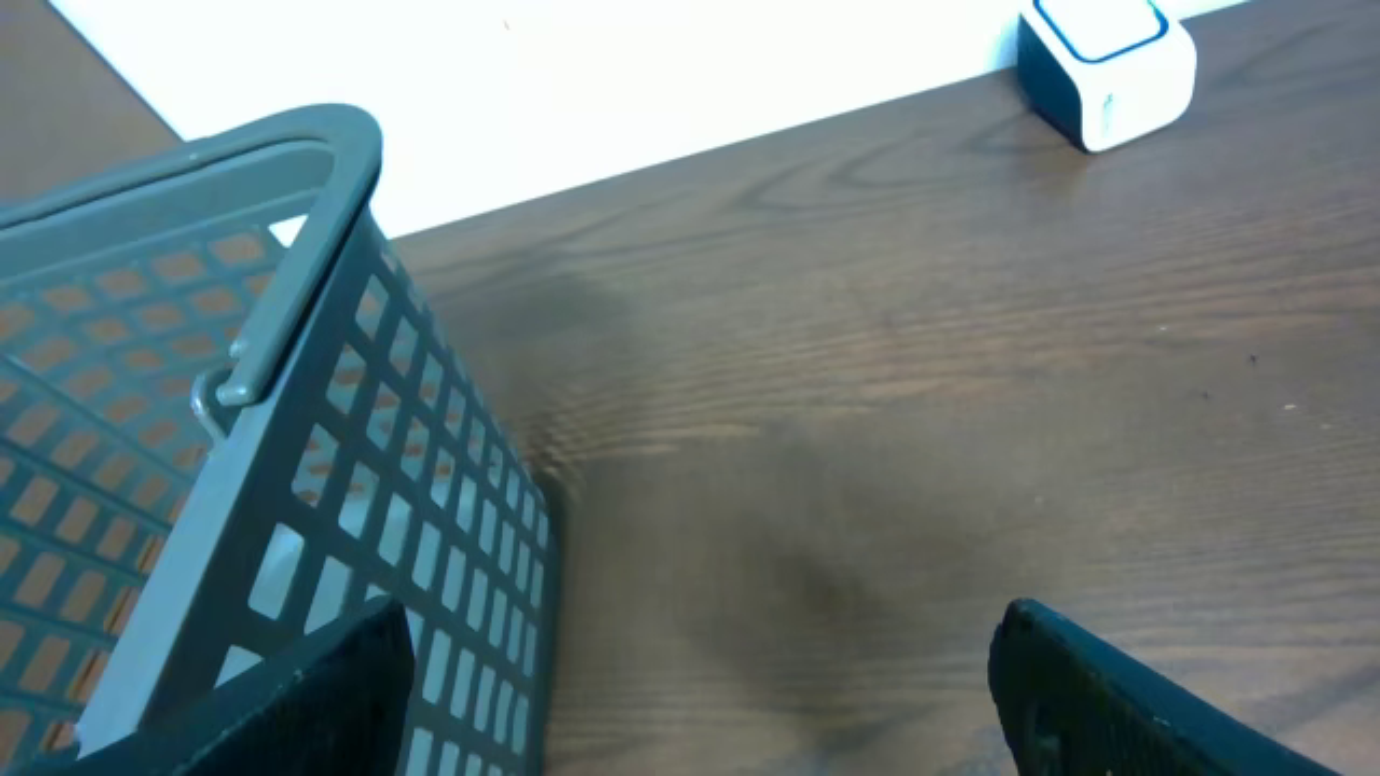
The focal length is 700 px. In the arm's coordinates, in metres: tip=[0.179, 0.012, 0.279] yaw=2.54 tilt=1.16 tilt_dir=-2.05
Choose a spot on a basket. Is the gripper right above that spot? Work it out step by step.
Basket: at (169, 279)
Spot straight below the gripper: below the image
Error right in the image ≈ -0.294 m
Error up in the image ≈ 0.228 m
Image right, in the arm's axes = (cos(yaw), sin(yaw)) = (cos(2.54), sin(2.54)) = (-0.824, 0.566)
Image up, in the arm's axes = (-sin(yaw), cos(yaw)) = (-0.566, -0.824)
Move = error right × image right + error up × image up = -0.294 × (-0.824, 0.566) + 0.228 × (-0.566, -0.824) = (0.113, -0.354) m
Target = tip + move = (0.179, 0.012) + (0.113, -0.354) = (0.292, -0.342) m
Distance to move = √(0.113² + (-0.354)²) = 0.372 m
Lined up (within 0.02 m)? 0.372 ≥ 0.02, so no
